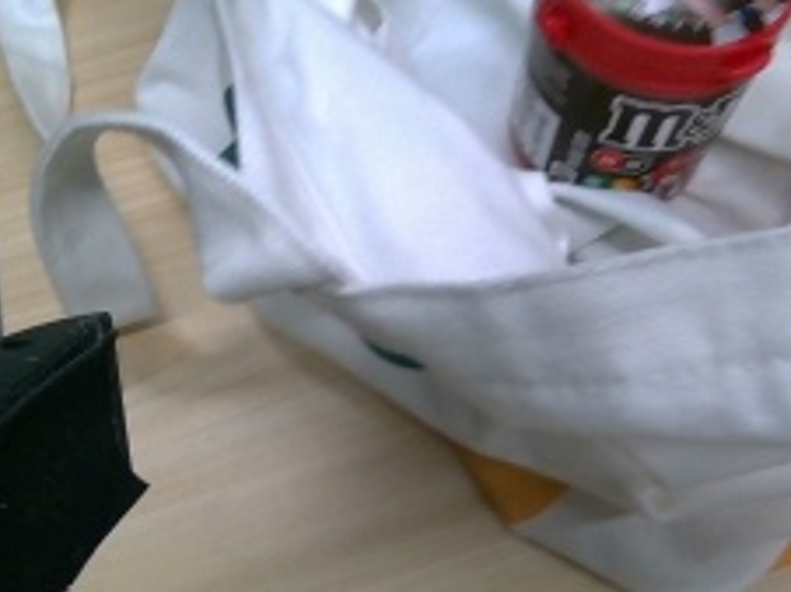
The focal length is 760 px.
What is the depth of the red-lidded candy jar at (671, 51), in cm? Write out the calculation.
Real size ≈ 5.8 cm
Edges: (534, 30), (766, 66)
Size in pixels = √((766 - 534)² + (66 - 30)²) = 235 px
Depth = focal length · real size / size in pixels = 760 · 5.8 / 235 = 18.8 cm
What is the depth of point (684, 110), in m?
0.196
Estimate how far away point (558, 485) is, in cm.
19.9
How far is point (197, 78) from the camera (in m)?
0.263
